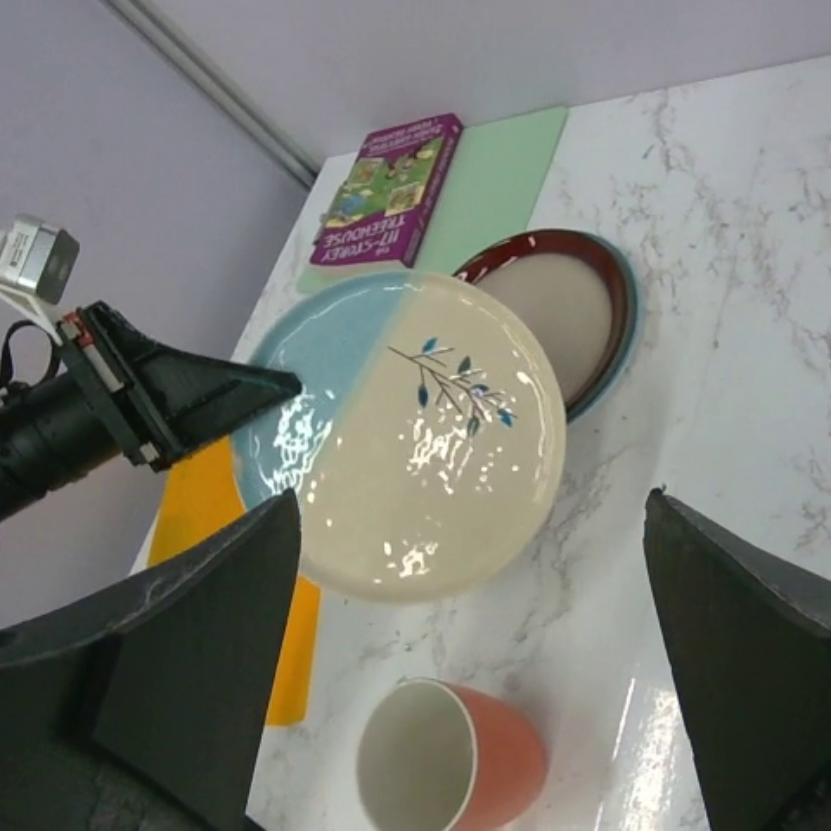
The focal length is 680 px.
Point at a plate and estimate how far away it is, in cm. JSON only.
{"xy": [419, 442], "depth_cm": 42.2}
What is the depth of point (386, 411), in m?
0.428
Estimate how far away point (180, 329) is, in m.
0.830
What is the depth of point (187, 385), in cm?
39.5
